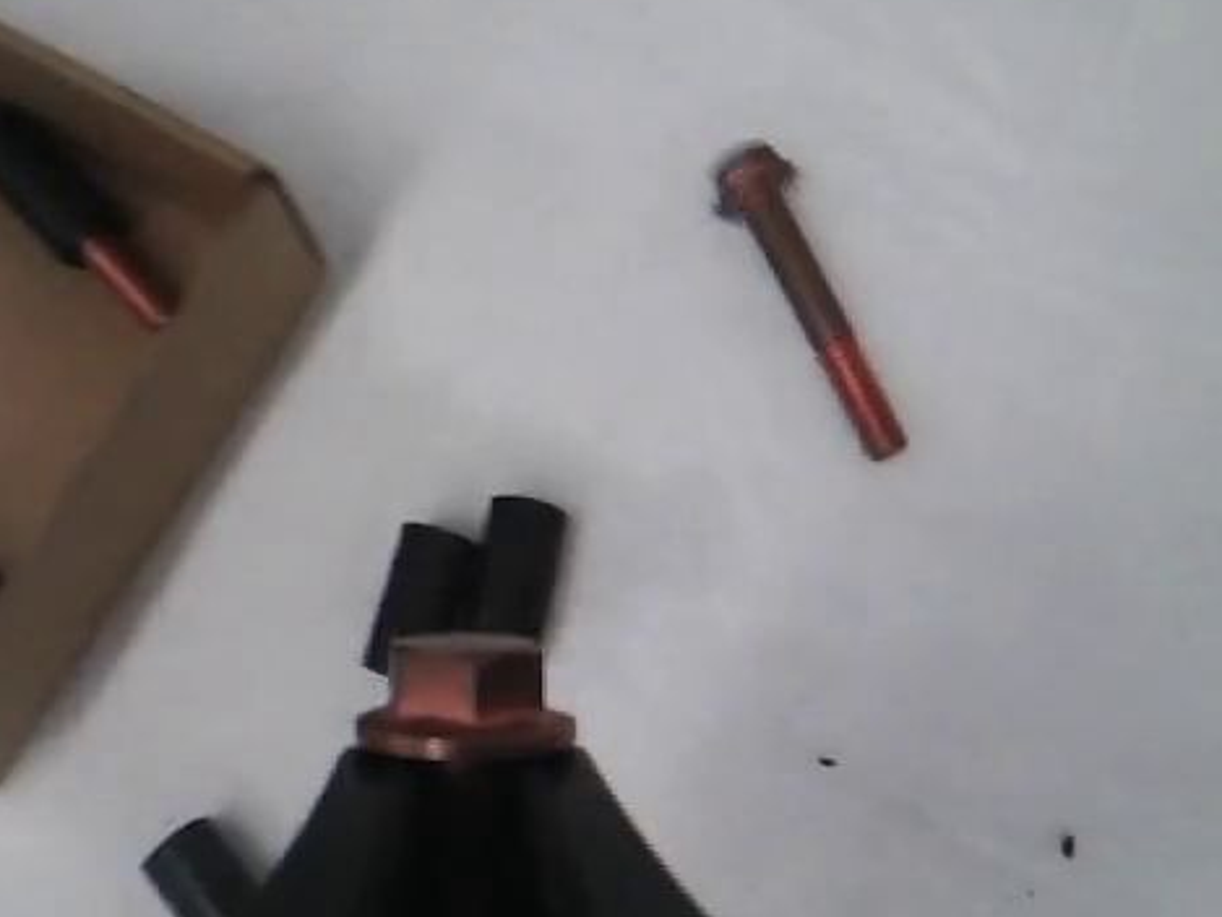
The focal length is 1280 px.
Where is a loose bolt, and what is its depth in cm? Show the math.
Pixel: (809, 303)
Edges: (738, 150), (863, 451)
Apparent size = sqrt((863 - 738)**2 + (451 - 150)**2) = 326 px
Real size ~ 7.9 cm
Depth = focal length * real size / apparent size = 1280 * 7.9 / 326 = 31.0 cm
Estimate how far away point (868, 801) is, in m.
0.284
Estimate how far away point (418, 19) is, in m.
0.338
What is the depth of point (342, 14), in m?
0.341
